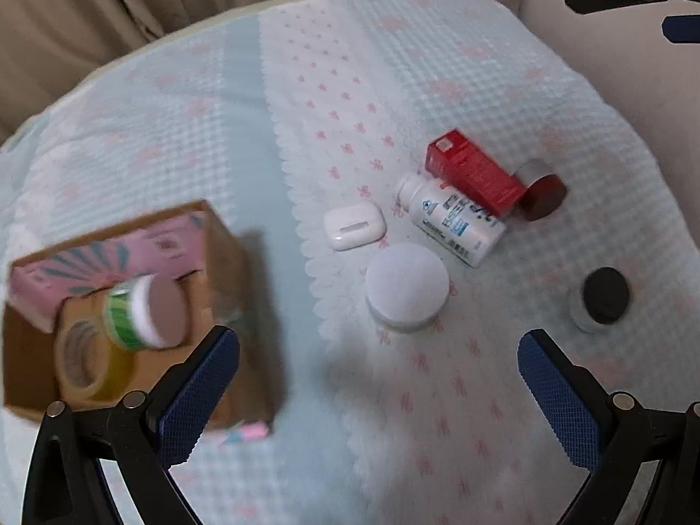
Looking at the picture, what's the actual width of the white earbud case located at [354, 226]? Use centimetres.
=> about 5.6cm
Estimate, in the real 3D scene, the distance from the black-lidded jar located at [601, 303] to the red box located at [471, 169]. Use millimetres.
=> about 170mm
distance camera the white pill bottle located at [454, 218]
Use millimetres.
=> about 274mm
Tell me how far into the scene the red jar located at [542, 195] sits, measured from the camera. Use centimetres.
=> about 29.0cm
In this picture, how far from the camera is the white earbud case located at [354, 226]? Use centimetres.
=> about 30.4cm
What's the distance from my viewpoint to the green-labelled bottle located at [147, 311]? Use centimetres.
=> about 21.7cm
